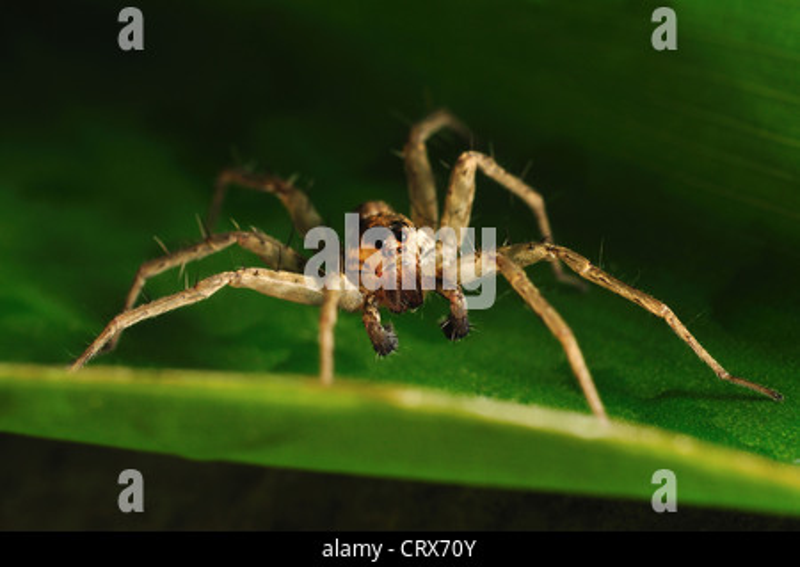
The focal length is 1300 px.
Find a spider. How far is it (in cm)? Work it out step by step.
Position in the image: (413, 297)
Edges: (141, 265), (781, 399)
Span in the image = √((781 − 141)² + (399 − 265)²) = 654 px
Real span ≈ 2.6 cm
Depth = focal length × real span / span in the image = 1300 × 2.6 / 654 = 5.2 cm
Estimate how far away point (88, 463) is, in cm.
4.5
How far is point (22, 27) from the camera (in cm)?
5.3
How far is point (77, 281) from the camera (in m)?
0.05
